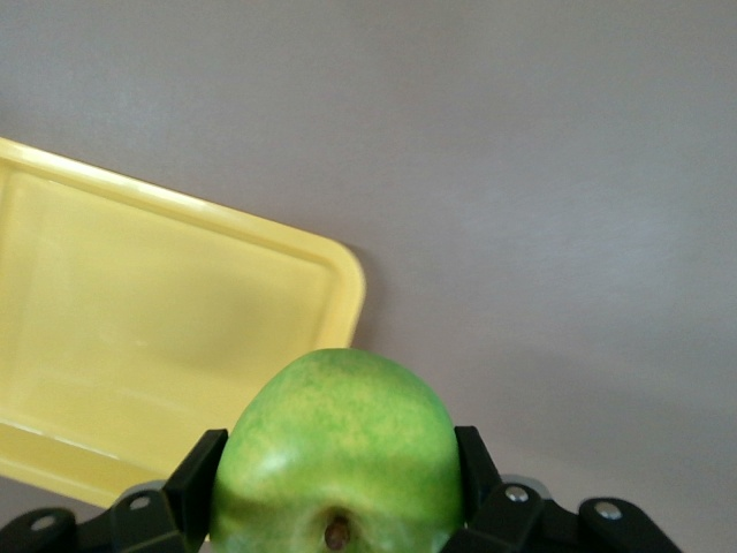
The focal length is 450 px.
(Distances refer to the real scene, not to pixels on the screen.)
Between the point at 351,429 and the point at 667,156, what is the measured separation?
1.094ft

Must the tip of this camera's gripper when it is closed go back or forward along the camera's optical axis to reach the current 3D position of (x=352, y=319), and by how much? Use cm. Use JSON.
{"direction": "forward", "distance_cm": 16.5}

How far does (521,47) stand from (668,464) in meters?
0.350

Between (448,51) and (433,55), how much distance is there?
0.011 m

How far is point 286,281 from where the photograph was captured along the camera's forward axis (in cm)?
35.4

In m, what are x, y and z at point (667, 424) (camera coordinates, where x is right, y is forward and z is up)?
(0.239, 0.356, -0.118)

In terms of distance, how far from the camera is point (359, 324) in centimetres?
36.0

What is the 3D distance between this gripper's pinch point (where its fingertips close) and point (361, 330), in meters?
0.198

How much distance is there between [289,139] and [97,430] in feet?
0.974

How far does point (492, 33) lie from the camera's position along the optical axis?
0.326 m

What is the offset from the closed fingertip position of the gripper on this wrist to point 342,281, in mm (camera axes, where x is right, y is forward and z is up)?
(-10, 166, 57)

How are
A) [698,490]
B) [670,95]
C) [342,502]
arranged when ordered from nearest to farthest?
[342,502] < [670,95] < [698,490]

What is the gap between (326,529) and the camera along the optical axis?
0.411ft

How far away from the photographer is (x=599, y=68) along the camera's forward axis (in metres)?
0.325

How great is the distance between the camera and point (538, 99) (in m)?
0.330

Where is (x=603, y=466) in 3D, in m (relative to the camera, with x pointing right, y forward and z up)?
(0.192, 0.364, -0.155)

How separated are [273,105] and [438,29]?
0.136 metres

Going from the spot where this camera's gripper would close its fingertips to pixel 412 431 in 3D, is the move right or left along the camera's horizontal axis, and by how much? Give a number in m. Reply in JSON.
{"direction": "right", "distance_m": 0.023}

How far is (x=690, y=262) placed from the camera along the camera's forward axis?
0.339m

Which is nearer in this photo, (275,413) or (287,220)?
(275,413)

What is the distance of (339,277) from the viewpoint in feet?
1.092

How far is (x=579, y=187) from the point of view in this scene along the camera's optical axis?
1.105 ft

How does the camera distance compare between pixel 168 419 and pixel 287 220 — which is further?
pixel 168 419

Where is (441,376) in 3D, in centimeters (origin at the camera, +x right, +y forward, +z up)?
(5.7, 36.2, -7.9)

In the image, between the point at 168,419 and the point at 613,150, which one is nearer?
the point at 613,150

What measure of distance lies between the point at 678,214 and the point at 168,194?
38.6 centimetres

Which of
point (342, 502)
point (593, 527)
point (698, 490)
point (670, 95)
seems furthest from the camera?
point (698, 490)
